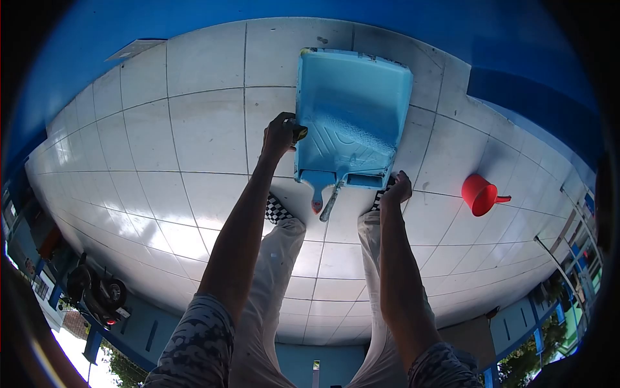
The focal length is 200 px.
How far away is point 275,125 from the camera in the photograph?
0.439 meters

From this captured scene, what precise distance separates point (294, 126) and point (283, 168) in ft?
0.772

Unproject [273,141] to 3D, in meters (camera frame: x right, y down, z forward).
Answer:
(-0.072, -0.130, 0.411)

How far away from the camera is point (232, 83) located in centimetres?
48.9

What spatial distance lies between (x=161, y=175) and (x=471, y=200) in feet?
4.486

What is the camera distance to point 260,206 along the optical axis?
1.152ft

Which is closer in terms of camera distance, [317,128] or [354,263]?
[317,128]

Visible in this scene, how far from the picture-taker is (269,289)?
48.3 cm

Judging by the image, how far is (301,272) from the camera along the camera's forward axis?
1.033 meters

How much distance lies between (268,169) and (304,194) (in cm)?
38.4

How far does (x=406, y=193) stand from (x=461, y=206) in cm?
47.3

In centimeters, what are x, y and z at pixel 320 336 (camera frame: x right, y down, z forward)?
(14.7, 151.0, 186.2)

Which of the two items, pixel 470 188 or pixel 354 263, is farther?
pixel 354 263

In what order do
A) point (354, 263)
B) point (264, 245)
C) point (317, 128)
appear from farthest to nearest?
1. point (354, 263)
2. point (264, 245)
3. point (317, 128)

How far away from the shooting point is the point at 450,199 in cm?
68.3

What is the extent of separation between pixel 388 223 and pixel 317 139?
0.305m

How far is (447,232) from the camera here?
800 millimetres

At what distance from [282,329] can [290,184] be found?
66.42 inches

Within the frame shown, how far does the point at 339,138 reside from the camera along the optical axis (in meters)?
0.543

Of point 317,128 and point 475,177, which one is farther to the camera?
point 475,177

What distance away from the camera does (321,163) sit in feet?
1.946

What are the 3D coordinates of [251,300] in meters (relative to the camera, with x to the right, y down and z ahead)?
(-0.137, 0.239, 0.427)

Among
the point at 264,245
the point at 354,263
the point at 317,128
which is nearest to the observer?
the point at 317,128
